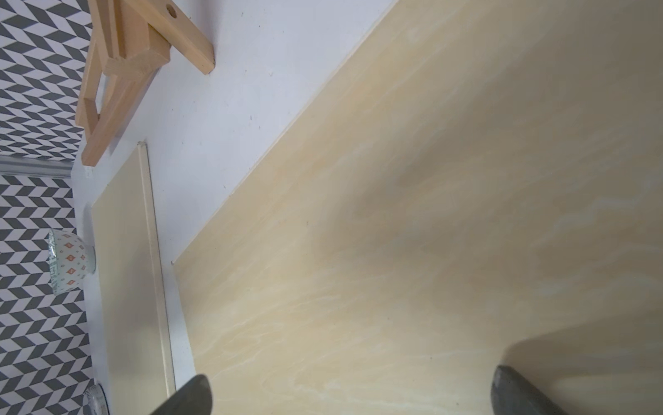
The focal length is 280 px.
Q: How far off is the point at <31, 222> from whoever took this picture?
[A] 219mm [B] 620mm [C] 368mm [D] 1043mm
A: [B] 620mm
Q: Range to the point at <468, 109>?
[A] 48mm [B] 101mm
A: [B] 101mm
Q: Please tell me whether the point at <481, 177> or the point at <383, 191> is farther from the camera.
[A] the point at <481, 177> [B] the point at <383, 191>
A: [B] the point at <383, 191>
